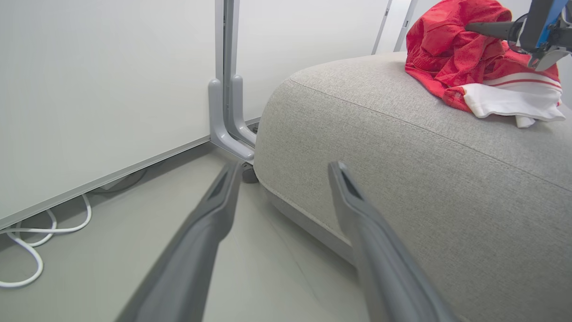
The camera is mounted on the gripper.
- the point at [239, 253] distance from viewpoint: 48.6 centimetres
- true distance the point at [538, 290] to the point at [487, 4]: 36.7 centimetres
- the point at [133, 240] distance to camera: 47.9 centimetres
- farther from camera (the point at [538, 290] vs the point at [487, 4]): the point at [487, 4]
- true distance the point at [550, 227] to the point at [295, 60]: 79.9 centimetres
